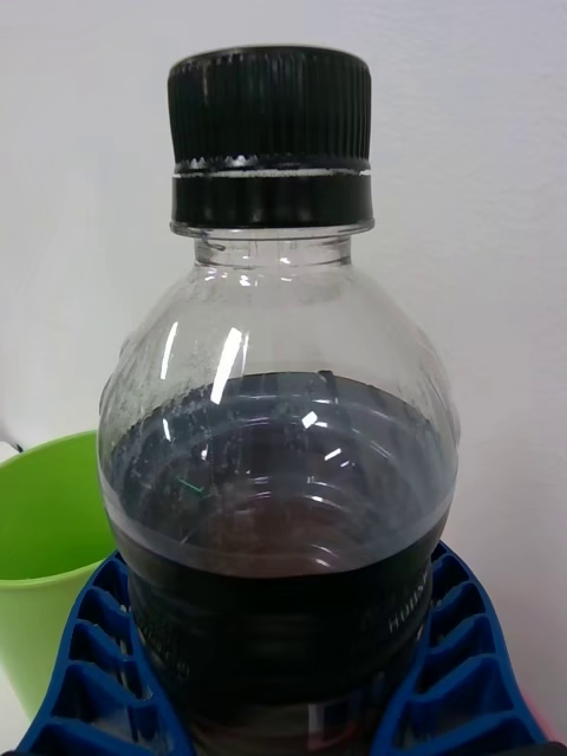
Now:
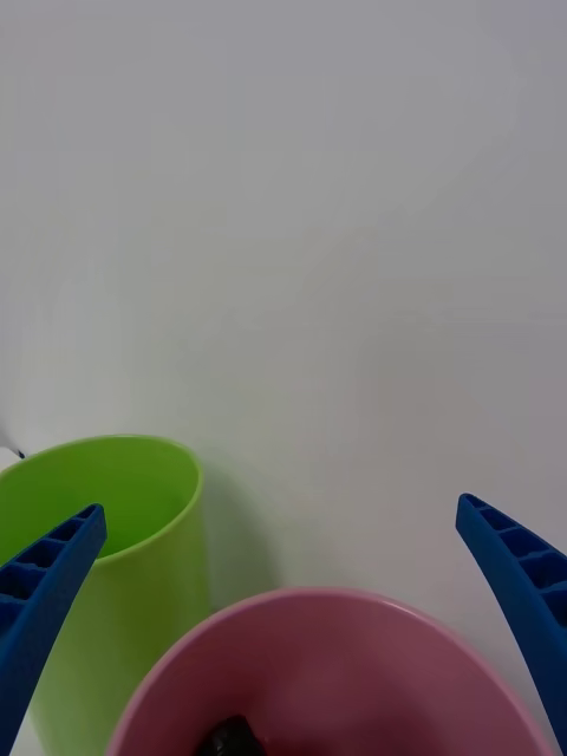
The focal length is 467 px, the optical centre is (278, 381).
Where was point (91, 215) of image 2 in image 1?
[65, 195]
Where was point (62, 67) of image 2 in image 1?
[19, 30]
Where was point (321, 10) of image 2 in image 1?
out of view
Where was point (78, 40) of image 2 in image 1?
out of view
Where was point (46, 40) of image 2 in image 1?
out of view
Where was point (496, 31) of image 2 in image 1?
out of view
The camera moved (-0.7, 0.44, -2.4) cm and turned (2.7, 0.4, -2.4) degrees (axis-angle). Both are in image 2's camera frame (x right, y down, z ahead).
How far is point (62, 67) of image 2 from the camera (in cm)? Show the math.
Same point in image 1: (19, 30)
Lens distortion: too large to triangulate
Estimated depth: about 38.5 cm
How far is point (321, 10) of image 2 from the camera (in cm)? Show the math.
Same point in image 1: out of view, so can't triangulate
Estimated depth: about 22.8 cm
